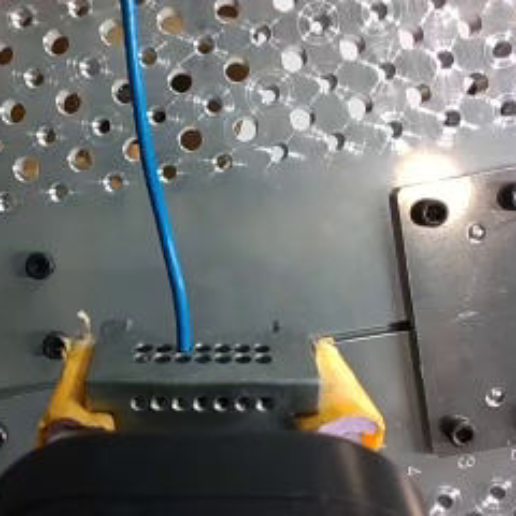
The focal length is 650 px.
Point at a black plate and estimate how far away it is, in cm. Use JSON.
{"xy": [478, 312], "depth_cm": 23.1}
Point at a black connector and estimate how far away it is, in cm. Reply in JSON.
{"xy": [201, 377], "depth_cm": 11.1}
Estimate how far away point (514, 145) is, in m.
0.227
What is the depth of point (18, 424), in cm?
24.5
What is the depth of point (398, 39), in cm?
22.3
